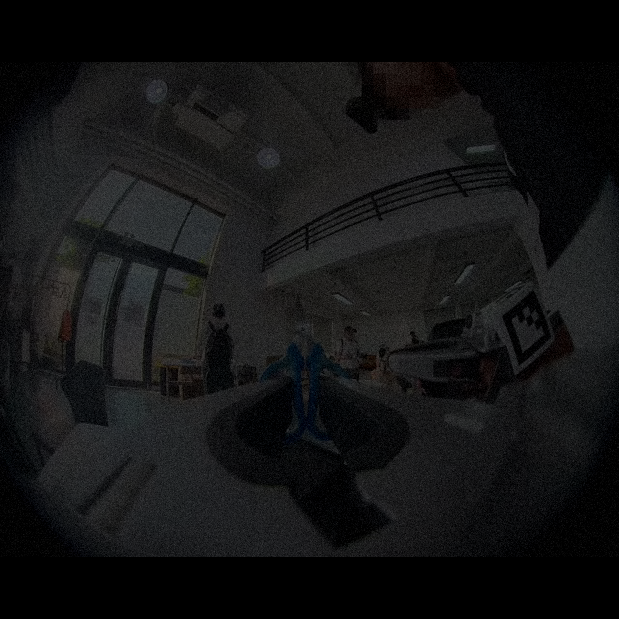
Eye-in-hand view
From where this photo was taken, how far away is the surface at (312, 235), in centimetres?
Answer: 297
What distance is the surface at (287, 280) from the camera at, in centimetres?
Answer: 305
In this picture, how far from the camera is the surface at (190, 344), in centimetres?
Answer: 251
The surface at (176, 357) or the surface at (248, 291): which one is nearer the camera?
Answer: surface at (176, 357)
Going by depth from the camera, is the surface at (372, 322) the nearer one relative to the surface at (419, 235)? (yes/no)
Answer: No.
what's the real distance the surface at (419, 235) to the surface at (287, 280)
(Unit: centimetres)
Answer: 246
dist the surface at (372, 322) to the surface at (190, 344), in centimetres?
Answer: 635
